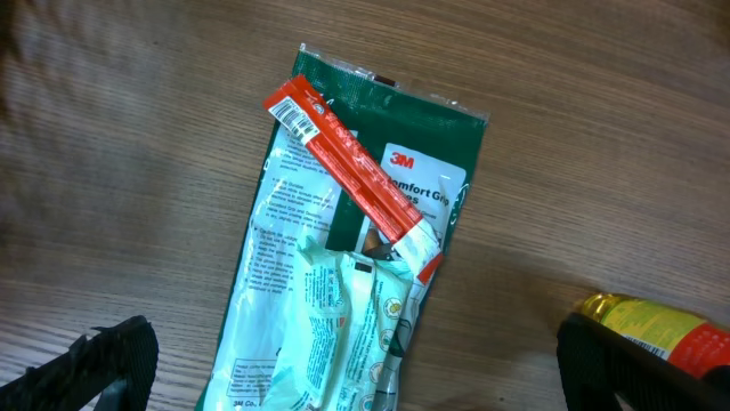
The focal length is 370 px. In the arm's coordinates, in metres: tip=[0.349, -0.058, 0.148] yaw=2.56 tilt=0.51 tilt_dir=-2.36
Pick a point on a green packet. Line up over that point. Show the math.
Green packet: pixel (419, 133)
Going straight down, the gripper lands at: (340, 272)
Offset right in the picture ≈ 0.054 m
Offset up in the picture ≈ 0.091 m
Picture right, in the arm's axes = (cos(yaw), sin(yaw)) = (cos(2.56), sin(2.56)) = (-0.836, 0.549)
Picture up, in the arm's axes = (-sin(yaw), cos(yaw)) = (-0.549, -0.836)
Move = offset right × picture right + offset up × picture up = 0.054 × (-0.836, 0.549) + 0.091 × (-0.549, -0.836) = (-0.095, -0.046) m
New position = tip + move = (0.349, -0.058) + (-0.095, -0.046) = (0.254, -0.104) m
Length of the move = √((-0.095)² + (-0.046)²) = 0.106 m
Lined up already (within 0.02 m)? 0.106 ≥ 0.02, so no
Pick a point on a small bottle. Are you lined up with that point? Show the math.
Small bottle: pixel (673, 332)
Going straight down, the gripper lands at: (340, 272)
Offset right in the picture ≈ 0.197 m
Offset up in the picture ≈ -0.033 m
Picture right, in the arm's axes = (cos(yaw), sin(yaw)) = (cos(2.56), sin(2.56)) = (-0.836, 0.549)
Picture up, in the arm's axes = (-sin(yaw), cos(yaw)) = (-0.549, -0.836)
Move = offset right × picture right + offset up × picture up = 0.197 × (-0.836, 0.549) + (-0.033) × (-0.549, -0.836) = (-0.147, 0.136) m
New position = tip + move = (0.349, -0.058) + (-0.147, 0.136) = (0.202, 0.078) m
Length of the move = √((-0.147)² + 0.136²) = 0.200 m
Lined up (within 0.02 m)? 0.200 ≥ 0.02, so no
